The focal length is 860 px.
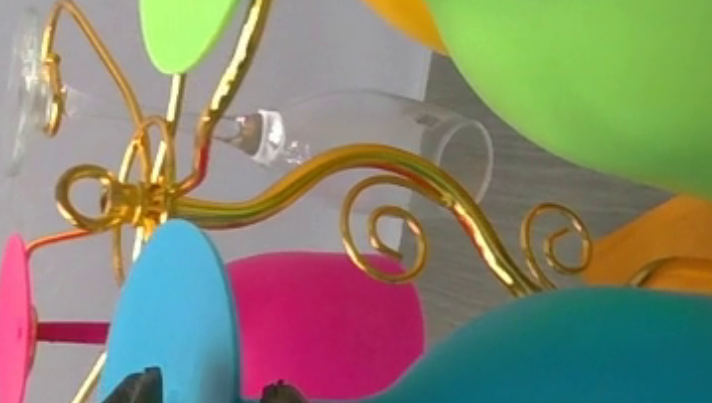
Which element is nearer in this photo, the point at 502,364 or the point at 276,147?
the point at 502,364

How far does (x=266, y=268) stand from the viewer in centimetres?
35.9

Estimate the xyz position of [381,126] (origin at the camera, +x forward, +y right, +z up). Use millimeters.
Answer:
(408, 10, 34)

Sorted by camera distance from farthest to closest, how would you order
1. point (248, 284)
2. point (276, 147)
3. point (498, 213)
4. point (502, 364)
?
point (498, 213) > point (276, 147) > point (248, 284) > point (502, 364)

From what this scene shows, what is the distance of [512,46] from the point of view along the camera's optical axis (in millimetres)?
204

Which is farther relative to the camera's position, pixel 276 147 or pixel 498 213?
pixel 498 213

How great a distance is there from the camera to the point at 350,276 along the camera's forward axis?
370 millimetres

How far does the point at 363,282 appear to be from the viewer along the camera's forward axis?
371 mm

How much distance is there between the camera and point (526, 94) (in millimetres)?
212

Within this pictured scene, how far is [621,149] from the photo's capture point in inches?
8.54

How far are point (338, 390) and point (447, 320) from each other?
1.035 feet

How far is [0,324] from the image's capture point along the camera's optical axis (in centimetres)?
33.0

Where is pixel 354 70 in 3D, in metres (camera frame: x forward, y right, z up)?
(0.769, -0.005, 0.111)

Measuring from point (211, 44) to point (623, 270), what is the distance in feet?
1.250

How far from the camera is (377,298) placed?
1.217 feet

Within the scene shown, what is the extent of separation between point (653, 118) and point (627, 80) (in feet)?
0.041

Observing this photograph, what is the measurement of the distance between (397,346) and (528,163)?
0.870ft

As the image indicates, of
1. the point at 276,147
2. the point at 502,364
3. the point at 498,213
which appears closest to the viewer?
the point at 502,364

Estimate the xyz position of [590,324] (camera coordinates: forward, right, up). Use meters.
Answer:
(0.208, 0.053, -0.029)

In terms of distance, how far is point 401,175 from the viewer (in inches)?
12.95

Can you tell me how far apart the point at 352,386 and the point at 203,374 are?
0.214 metres

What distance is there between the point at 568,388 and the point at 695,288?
289mm
